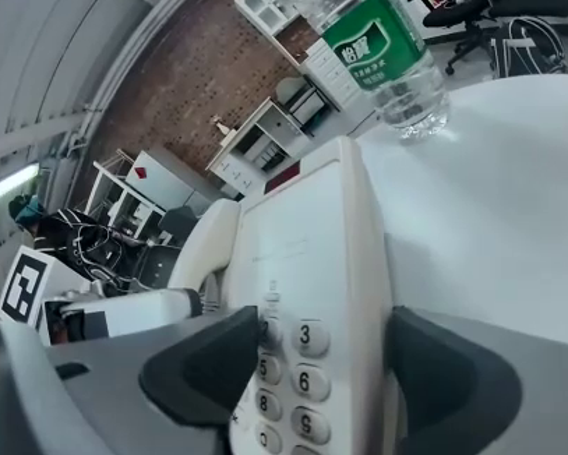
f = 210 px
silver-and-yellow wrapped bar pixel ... No silver-and-yellow wrapped bar visible
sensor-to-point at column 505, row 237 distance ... 0.07 m
